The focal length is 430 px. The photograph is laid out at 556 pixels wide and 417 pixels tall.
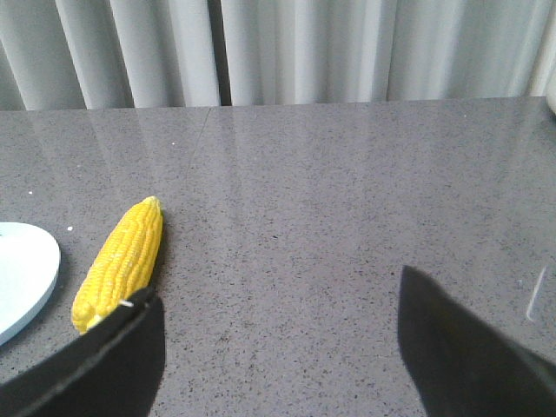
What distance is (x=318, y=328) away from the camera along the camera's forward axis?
1.178ft

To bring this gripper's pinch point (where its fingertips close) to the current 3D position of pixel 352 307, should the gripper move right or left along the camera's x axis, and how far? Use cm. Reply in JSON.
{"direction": "right", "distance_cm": 6.5}

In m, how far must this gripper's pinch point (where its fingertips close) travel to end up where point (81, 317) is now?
0.27

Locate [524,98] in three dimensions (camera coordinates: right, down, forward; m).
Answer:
(0.420, -0.168, 0.728)

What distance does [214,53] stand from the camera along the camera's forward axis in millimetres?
716

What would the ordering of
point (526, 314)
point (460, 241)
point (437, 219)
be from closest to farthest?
1. point (526, 314)
2. point (460, 241)
3. point (437, 219)

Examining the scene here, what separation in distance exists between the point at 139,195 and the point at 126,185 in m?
0.03

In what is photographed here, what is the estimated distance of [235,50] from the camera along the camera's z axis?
0.71m

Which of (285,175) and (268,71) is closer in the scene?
(285,175)

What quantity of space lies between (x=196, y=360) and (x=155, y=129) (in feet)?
1.44

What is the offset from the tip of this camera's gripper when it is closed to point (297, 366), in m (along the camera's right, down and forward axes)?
(0.014, 0.097, 0.215)

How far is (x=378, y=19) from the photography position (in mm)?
669

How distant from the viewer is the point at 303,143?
63.0 centimetres

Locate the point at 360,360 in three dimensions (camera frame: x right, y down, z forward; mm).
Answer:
(67, 126, 335)

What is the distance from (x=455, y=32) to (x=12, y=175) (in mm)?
693

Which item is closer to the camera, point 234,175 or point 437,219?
point 437,219

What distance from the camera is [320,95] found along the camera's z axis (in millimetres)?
751

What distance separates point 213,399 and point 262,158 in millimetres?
351

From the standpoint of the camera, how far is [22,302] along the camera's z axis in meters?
0.39

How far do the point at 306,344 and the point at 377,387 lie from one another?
0.204 ft

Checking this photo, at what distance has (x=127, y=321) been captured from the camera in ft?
0.30

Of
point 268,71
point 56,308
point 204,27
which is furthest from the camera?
point 268,71

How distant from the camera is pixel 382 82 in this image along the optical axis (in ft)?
2.42

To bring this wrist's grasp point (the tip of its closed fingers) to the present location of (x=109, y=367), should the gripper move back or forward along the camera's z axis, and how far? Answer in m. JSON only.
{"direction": "back", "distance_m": 0.034}

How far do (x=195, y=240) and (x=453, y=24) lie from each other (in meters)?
0.54

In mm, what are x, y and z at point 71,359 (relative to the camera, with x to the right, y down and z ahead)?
(-37, 29, 79)
